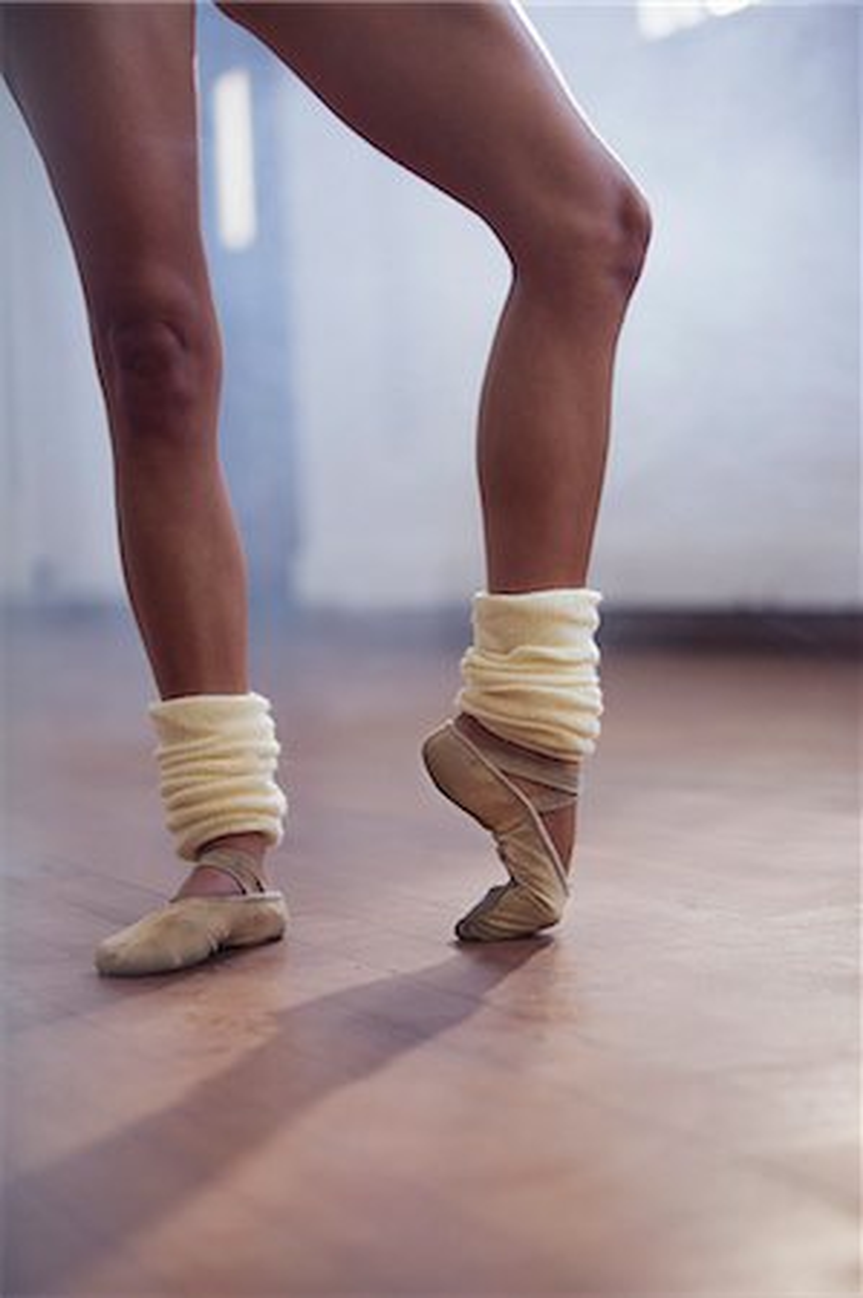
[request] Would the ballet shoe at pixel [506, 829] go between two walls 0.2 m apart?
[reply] yes
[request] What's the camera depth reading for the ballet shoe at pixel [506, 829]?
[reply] 2.9 m
